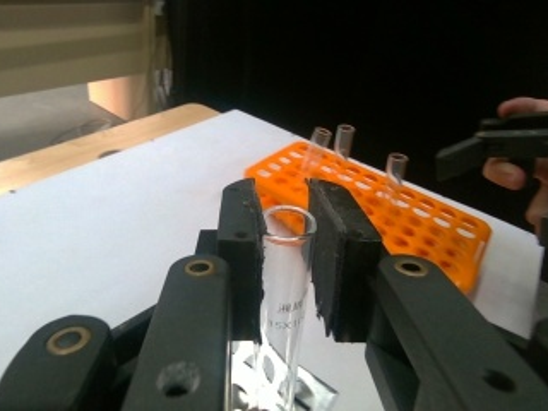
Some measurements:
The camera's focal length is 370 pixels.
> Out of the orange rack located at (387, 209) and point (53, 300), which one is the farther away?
Given the orange rack located at (387, 209) and point (53, 300), the farther one from the lens is the orange rack located at (387, 209).
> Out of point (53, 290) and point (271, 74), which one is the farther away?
Given point (53, 290) and point (271, 74), the farther one from the lens is point (271, 74).
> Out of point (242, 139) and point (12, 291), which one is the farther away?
Given point (242, 139) and point (12, 291), the farther one from the lens is point (242, 139).
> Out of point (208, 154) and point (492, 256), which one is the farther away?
Given point (208, 154) and point (492, 256), the farther one from the lens is point (208, 154).
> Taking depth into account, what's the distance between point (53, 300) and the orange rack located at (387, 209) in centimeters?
As the crow flies, point (53, 300) to the orange rack located at (387, 209) is 32.3cm.
